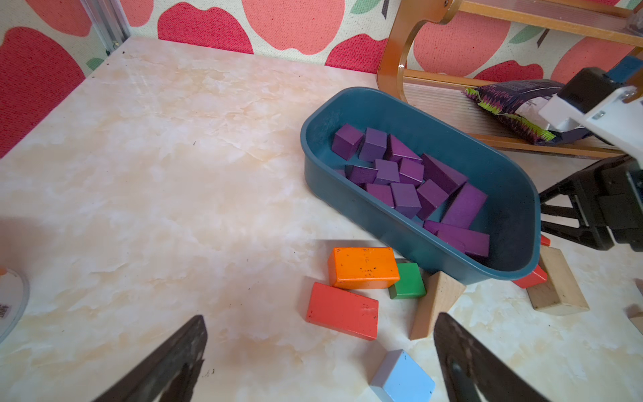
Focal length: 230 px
**Which is closer to the manipulator's fingertips, the orange block located at (360, 267) or the green block located at (409, 288)?**
orange block

**How far forward, along the gripper's axis, is the red block located at (340, 310) from the tips of the jaws, in millimetres?**
68

**fingers to the light-blue block located at (400, 383) how far
Report lengths in millimetres.**
113

